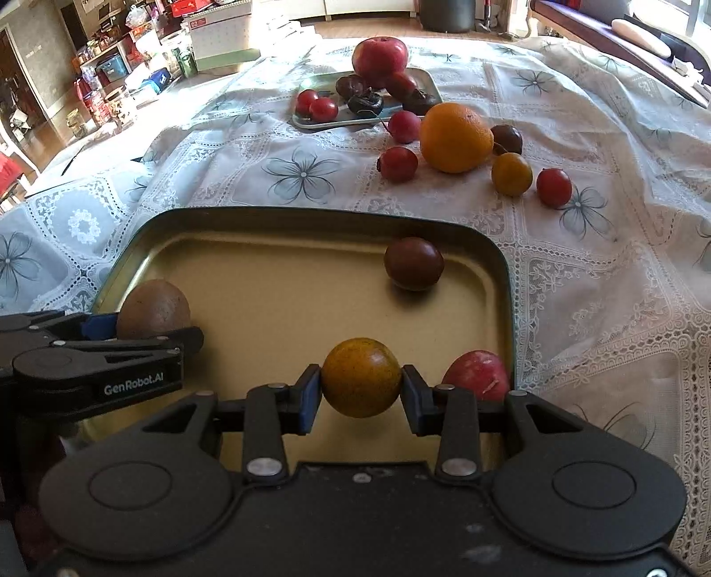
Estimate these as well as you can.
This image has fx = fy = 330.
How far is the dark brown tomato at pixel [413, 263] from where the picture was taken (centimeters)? approx. 21.2 cm
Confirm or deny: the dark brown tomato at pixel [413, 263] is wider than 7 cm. no
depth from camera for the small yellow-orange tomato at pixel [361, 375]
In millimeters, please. approx. 120 mm
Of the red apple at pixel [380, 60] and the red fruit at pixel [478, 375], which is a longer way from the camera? the red apple
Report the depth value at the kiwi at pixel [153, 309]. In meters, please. approx. 0.184 m
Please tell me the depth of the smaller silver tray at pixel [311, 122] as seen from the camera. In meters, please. approx. 0.354 m
